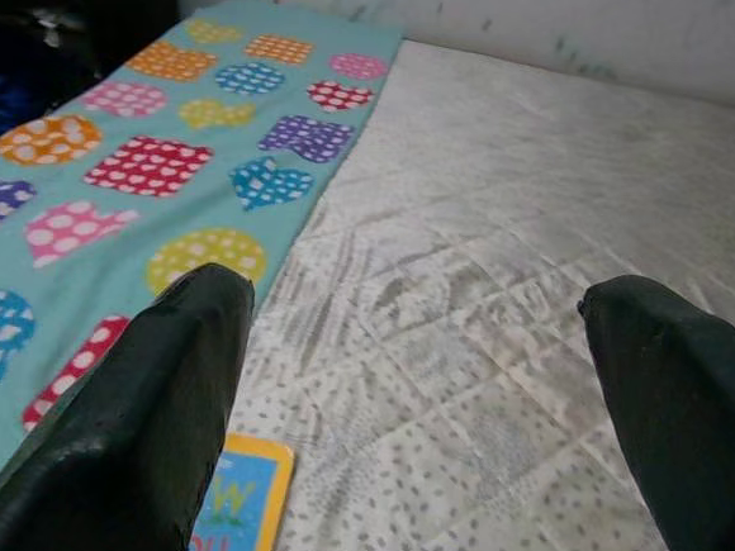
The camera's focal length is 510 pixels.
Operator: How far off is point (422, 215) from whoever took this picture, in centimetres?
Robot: 74.6
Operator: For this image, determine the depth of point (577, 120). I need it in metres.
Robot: 1.053
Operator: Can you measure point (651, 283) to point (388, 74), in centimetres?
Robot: 110.0
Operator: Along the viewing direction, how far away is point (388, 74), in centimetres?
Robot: 110.2
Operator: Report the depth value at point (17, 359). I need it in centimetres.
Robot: 48.8
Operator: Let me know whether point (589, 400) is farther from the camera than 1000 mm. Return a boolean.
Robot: False
